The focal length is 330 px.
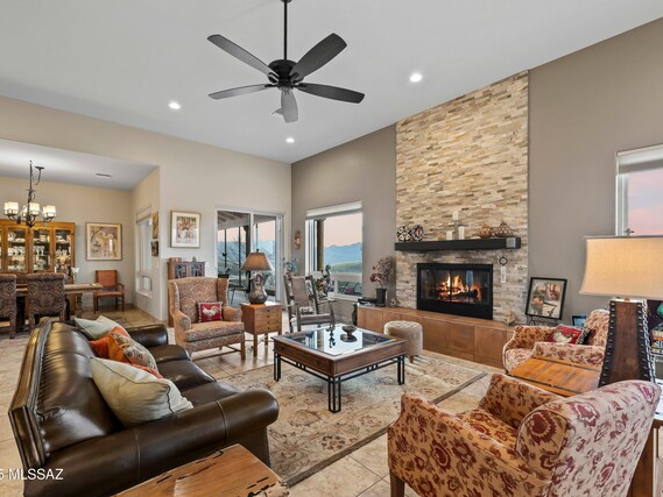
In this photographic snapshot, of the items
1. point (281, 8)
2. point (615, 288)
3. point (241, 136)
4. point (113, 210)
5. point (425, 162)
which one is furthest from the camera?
point (113, 210)

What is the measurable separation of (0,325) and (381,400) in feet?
22.1

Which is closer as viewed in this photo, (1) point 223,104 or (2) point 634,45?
(2) point 634,45

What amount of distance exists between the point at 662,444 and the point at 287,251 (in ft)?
21.4

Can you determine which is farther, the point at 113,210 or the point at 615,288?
the point at 113,210

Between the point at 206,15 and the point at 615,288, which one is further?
the point at 206,15

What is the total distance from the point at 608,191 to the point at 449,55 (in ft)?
7.43

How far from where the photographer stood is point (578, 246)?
145 inches

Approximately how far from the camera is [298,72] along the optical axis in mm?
2796

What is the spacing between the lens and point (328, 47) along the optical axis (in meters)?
2.41

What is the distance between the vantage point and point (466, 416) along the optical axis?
72.1 inches

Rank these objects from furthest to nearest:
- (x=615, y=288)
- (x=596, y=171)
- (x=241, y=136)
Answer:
(x=241, y=136), (x=596, y=171), (x=615, y=288)

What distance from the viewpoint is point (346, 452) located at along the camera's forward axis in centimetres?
221

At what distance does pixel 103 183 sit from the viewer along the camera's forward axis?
24.9ft

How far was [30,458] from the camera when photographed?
102 centimetres

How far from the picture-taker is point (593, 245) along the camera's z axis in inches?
64.1

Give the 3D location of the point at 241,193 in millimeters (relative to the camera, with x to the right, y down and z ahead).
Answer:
(-1899, -1163, 6972)

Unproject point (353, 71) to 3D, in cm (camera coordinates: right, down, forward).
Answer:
(27, -213, 394)

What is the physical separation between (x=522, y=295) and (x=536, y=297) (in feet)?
0.61

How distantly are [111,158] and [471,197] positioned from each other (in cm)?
573

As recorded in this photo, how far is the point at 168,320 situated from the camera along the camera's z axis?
19.6ft

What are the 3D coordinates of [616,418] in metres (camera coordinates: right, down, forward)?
(0.94, 0.56, 1.06)

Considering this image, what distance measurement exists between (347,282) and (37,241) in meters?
7.02
